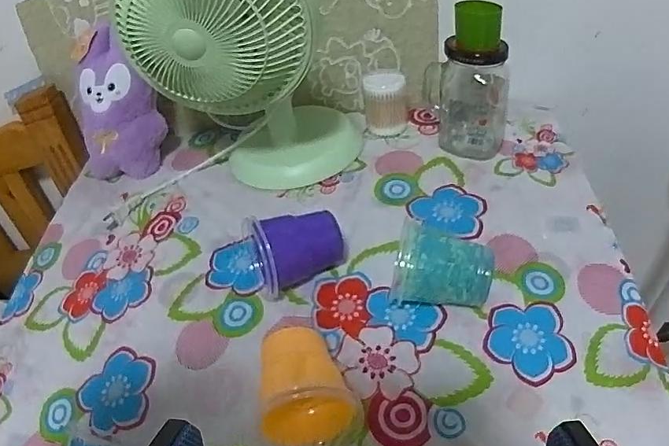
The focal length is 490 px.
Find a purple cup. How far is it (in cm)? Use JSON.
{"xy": [296, 249], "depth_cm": 42.3}
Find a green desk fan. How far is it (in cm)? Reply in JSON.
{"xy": [217, 22], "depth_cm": 35.5}
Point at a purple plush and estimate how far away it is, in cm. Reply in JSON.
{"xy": [125, 132], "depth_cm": 56.4}
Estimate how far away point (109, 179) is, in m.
0.626
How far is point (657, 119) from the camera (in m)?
0.667
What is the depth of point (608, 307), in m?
0.419
